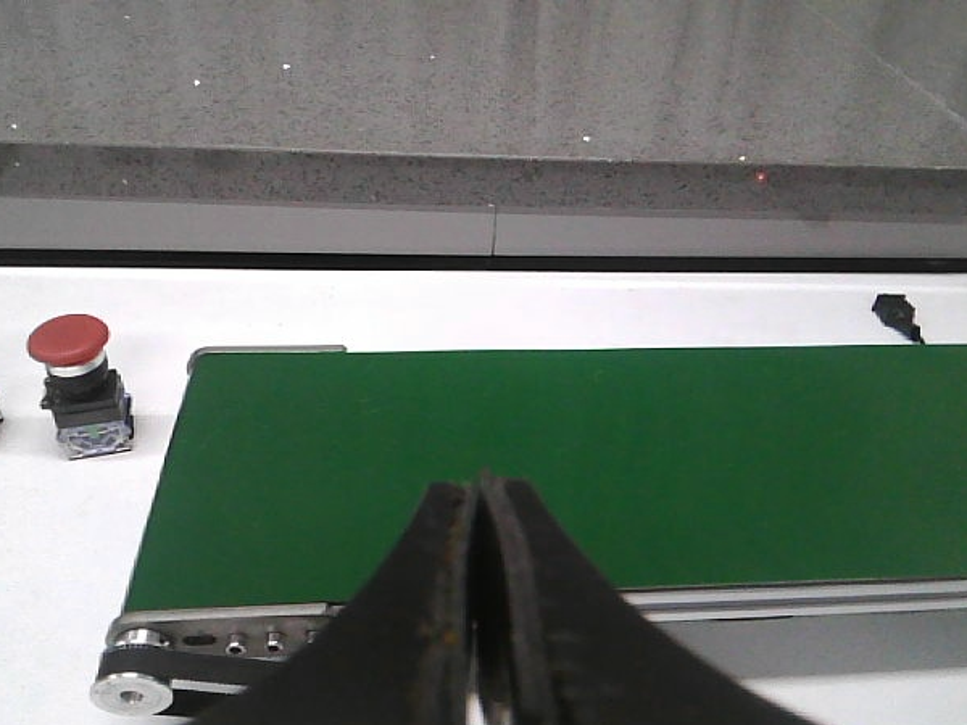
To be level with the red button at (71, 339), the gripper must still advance 11.4 inches.
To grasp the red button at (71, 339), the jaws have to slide left.
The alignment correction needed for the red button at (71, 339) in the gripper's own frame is 7.9 inches left and 2.5 inches down.
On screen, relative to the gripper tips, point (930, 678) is lower.
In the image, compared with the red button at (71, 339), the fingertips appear lower.
